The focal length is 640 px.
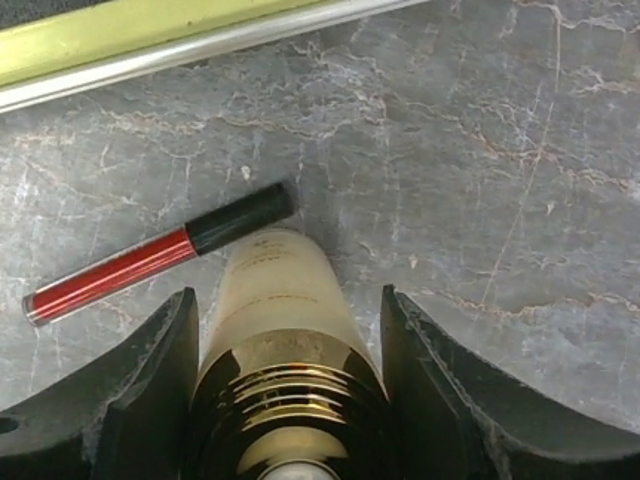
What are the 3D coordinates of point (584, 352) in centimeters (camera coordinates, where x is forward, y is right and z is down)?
(26.8, 10.9, 4.7)

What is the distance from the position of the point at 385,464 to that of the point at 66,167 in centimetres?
17.2

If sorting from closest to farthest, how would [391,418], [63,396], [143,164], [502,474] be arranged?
[502,474] < [63,396] < [391,418] < [143,164]

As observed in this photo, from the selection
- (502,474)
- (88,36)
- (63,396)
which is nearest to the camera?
(502,474)

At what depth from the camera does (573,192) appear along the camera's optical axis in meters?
0.253

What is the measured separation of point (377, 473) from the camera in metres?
0.108

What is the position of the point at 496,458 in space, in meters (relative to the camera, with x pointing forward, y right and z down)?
(0.066, 0.018, 0.022)

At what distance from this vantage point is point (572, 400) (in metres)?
0.272

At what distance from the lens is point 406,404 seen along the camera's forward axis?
11.7cm

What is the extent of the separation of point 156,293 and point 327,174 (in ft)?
0.259

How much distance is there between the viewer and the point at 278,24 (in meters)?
0.169

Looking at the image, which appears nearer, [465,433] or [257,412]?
[465,433]

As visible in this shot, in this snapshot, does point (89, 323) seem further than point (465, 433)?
Yes

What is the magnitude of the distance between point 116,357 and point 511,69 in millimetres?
192

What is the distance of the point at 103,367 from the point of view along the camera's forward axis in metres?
0.098

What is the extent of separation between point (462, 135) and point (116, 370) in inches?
7.11

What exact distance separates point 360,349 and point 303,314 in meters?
0.014

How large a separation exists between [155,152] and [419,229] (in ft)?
0.341

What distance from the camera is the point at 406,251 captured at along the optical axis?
0.822 ft

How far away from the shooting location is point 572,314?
26.4 cm

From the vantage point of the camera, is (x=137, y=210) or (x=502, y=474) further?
(x=137, y=210)

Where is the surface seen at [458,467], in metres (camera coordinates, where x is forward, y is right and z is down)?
(0.081, 0.017, 0.028)

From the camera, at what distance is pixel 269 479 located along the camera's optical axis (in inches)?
3.86
